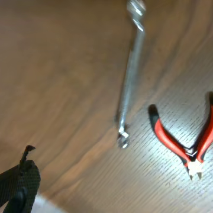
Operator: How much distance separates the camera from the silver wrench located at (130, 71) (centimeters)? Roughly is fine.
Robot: I'd say 21 cm.
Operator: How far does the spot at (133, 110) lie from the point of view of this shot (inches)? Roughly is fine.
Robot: Estimated at 9 in.
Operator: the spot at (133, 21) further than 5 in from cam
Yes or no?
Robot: yes
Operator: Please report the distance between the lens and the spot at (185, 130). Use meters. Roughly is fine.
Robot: About 0.22 m.
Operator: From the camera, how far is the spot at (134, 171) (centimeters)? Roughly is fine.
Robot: Roughly 26 cm from the viewpoint.
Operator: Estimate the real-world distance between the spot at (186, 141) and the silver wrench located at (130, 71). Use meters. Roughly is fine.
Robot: It's about 0.11 m.
